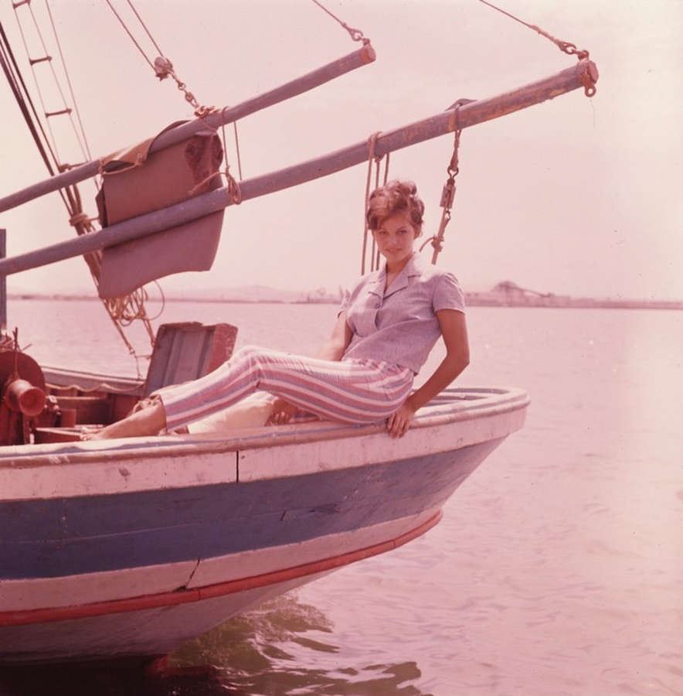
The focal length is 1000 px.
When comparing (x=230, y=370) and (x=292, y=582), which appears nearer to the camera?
(x=230, y=370)

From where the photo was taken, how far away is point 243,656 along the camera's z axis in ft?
21.3

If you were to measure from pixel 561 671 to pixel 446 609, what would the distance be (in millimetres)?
1342

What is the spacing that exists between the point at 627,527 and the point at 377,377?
22.9 feet

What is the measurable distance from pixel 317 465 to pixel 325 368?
0.44 metres

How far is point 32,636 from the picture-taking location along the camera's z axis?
4727 mm

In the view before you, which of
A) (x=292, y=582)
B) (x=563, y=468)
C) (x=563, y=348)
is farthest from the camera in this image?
(x=563, y=348)

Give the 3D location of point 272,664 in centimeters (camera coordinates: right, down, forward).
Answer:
(-45, 204, 645)

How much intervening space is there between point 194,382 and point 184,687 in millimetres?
2408

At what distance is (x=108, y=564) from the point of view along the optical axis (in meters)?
4.35

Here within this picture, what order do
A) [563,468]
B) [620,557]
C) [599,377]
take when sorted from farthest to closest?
1. [599,377]
2. [563,468]
3. [620,557]

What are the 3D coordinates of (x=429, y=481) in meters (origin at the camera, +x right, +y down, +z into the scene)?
(0.47, 0.72, 5.39)

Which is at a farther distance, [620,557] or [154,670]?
[620,557]

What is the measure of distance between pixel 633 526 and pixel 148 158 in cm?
686

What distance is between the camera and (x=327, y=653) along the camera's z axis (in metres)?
6.73

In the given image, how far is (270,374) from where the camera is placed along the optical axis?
4320mm

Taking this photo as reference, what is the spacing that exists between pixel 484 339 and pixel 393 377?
58127 millimetres

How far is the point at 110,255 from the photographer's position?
6.57 m

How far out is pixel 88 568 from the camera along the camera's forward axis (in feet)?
14.2

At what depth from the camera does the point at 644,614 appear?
7836 mm

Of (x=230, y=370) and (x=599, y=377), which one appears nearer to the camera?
(x=230, y=370)

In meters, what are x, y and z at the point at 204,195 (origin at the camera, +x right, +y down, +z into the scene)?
(-0.85, -0.94, 6.19)

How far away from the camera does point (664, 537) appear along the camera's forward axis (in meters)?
10.1
